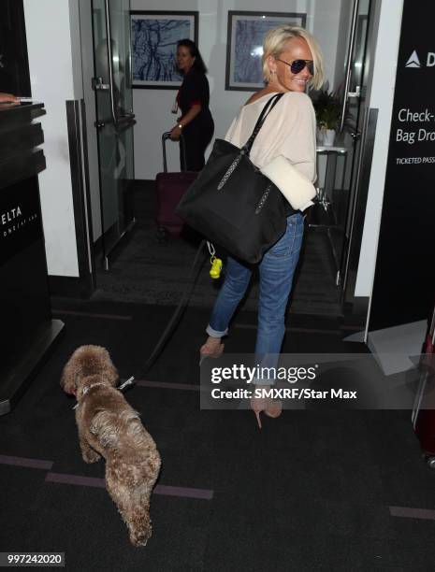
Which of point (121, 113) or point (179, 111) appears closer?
point (121, 113)

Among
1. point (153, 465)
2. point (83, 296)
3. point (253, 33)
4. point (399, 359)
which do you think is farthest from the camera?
point (253, 33)

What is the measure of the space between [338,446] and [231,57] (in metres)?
4.85

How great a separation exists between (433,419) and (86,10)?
10.4 feet

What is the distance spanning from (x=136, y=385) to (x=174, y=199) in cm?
217

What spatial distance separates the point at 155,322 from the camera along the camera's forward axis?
3109 millimetres

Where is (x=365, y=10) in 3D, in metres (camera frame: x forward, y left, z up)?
(3.37, -0.95, 1.77)

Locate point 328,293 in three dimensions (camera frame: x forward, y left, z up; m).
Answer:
(3.60, -0.76, -0.05)

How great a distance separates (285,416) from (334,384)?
36 centimetres

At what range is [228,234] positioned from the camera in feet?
6.01

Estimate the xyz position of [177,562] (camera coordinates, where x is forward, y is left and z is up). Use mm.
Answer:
(1621, 124, -855)

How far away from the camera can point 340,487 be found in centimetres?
194

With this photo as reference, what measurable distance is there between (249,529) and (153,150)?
207 inches

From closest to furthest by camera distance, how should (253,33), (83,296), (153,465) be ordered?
1. (153,465)
2. (83,296)
3. (253,33)

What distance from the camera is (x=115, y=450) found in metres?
1.57

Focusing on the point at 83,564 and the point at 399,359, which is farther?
the point at 399,359

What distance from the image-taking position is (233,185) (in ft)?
5.96

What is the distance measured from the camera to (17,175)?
2.33 meters

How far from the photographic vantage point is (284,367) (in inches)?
105

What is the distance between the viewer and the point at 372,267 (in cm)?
308

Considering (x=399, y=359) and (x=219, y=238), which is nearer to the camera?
(x=219, y=238)

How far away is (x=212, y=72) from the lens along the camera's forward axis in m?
5.89

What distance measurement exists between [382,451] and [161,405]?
0.96 metres
